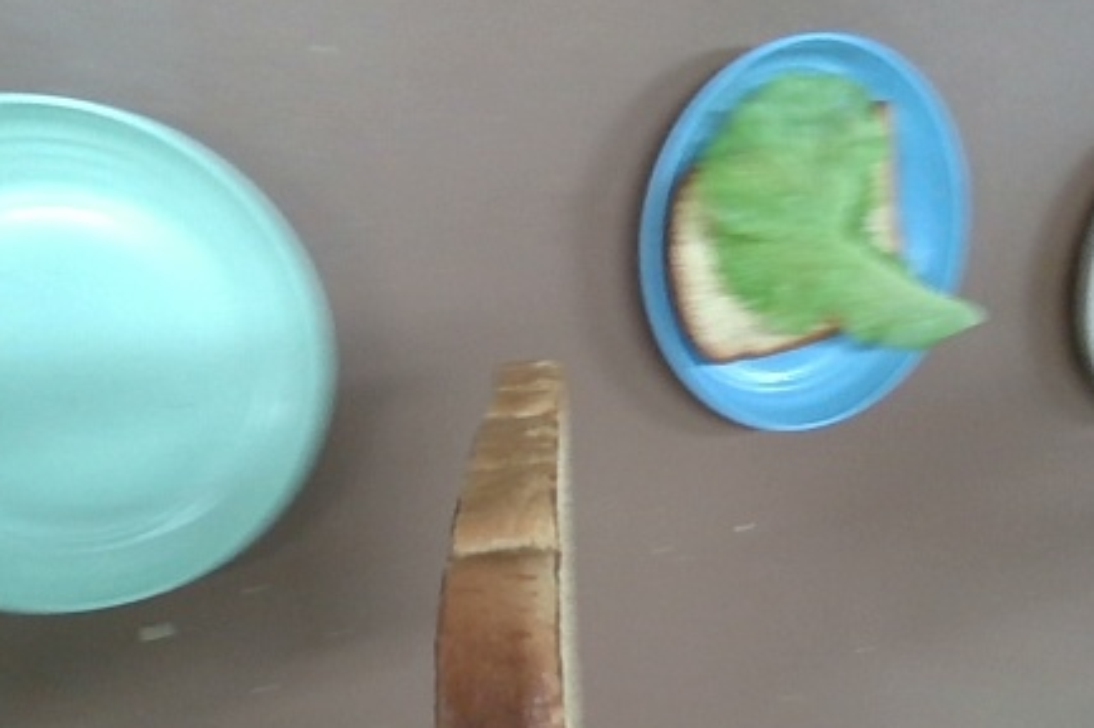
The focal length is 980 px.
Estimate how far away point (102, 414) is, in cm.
40.0
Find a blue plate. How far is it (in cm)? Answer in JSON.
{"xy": [828, 381], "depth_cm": 54.4}
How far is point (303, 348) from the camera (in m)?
0.416
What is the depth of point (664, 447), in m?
0.529
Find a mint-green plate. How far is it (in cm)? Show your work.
Location: (44, 331)
Opposite edges: (42, 96), (42, 610)
Apparent size = 610 - 96 = 514 px
Real size ≈ 19.9 cm
Distance from the camera = focal length * real size / apparent size = 980 * 19.9 / 514 = 37.9 cm
